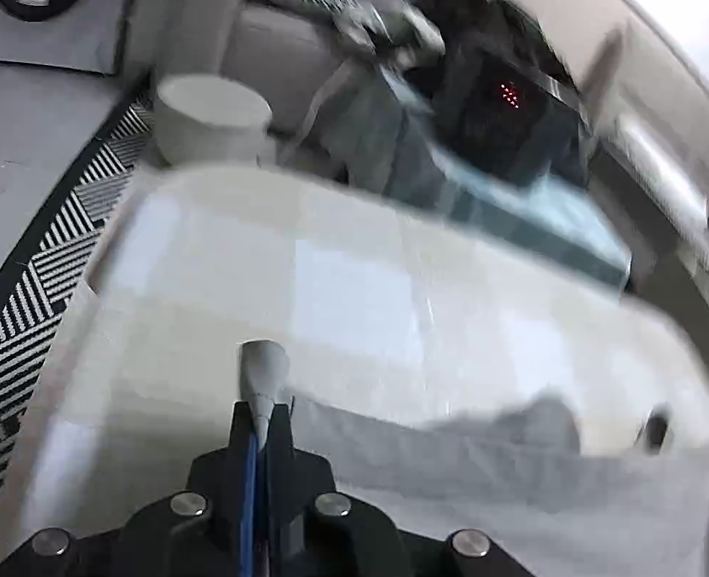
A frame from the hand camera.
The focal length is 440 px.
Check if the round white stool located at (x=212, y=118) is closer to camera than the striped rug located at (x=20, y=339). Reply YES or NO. NO
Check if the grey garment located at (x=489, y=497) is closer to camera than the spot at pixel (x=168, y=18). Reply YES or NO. YES
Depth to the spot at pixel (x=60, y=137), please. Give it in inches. 38.5 inches
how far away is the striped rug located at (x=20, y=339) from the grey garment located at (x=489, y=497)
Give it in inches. 28.7 inches
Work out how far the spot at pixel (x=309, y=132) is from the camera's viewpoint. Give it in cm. 129.4 centimeters
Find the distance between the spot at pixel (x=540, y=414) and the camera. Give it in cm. 24.7 centimeters
